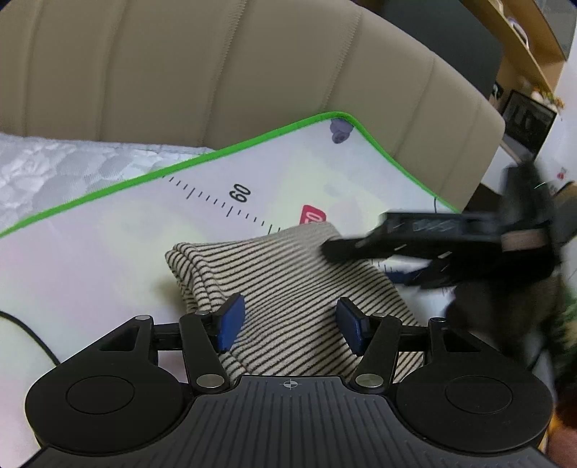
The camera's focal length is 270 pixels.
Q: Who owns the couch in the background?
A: The photo can't tell us who owns it.
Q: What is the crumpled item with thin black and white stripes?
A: A piece of striped fabric, probably clothing
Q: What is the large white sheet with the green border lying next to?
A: A beige couch
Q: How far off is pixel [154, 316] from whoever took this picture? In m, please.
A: 0.169 m.
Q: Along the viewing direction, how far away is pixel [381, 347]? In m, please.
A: 0.077 m.
